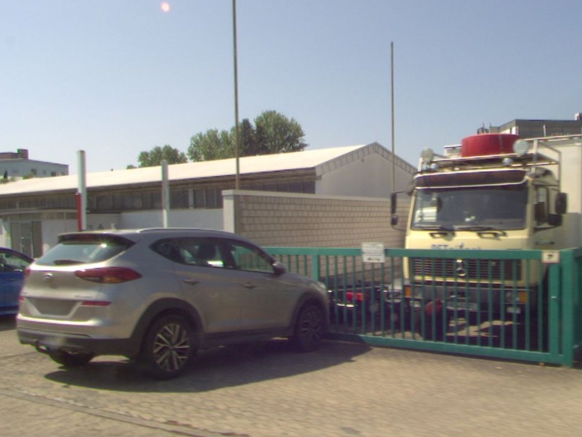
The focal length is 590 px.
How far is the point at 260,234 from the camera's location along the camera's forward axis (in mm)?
11564

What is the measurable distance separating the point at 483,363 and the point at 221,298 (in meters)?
3.70

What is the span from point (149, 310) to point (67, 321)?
792 mm

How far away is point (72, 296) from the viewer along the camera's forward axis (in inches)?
248

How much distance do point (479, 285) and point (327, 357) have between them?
2.37 m

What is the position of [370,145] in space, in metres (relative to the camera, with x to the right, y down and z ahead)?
(3.29, -2.86, 24.28)

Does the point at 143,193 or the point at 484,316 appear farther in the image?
the point at 143,193

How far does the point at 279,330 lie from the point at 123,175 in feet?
79.1

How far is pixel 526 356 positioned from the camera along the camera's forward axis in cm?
768

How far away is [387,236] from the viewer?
15.7m

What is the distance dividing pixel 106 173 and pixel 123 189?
18.8 ft

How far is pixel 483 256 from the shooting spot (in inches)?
317

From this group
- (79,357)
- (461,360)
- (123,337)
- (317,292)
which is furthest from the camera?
(317,292)

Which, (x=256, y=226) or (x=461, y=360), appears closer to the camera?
(x=461, y=360)

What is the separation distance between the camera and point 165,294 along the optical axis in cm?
652

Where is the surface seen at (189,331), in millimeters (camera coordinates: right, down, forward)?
(-1122, 1225, 6774)

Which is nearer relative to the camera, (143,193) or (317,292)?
(317,292)

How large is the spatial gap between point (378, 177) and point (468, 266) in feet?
55.1

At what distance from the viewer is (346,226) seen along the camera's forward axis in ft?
46.3

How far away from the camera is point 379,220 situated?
15397mm

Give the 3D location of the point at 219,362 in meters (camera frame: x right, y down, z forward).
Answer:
(-0.93, 1.84, 7.93)

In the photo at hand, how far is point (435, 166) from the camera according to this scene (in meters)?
9.79

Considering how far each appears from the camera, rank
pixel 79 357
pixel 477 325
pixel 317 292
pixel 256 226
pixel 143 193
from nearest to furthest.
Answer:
pixel 79 357, pixel 317 292, pixel 477 325, pixel 256 226, pixel 143 193
